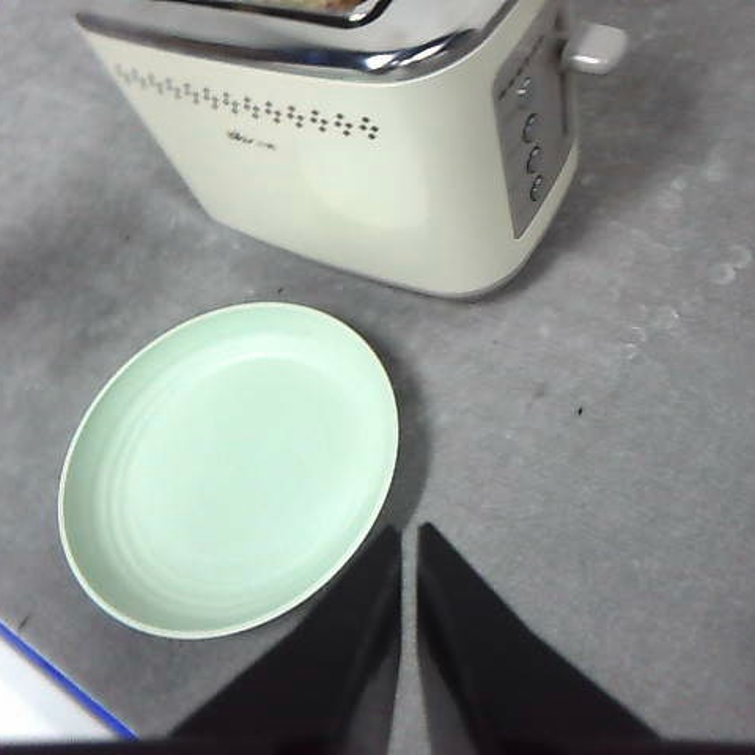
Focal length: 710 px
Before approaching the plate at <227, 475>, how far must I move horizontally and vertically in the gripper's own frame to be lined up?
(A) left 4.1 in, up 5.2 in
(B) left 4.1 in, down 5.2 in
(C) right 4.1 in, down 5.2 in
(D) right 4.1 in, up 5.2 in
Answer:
(B)
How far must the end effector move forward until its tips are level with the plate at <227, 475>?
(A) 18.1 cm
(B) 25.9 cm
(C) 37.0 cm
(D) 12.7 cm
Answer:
(B)
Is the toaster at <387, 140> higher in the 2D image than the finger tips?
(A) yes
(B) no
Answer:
(A)
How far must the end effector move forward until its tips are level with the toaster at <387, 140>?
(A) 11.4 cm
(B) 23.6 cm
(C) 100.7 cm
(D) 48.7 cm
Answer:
(B)
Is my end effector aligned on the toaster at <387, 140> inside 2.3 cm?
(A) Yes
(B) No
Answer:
(B)
